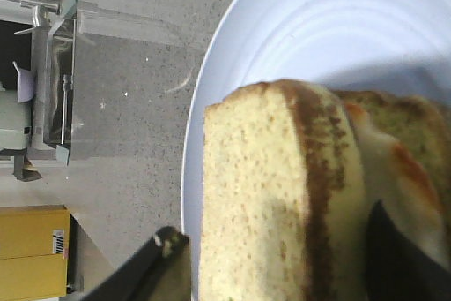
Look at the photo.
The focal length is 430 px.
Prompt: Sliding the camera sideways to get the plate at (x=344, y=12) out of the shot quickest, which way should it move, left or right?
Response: left

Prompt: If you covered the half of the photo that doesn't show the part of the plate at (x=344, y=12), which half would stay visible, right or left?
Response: right

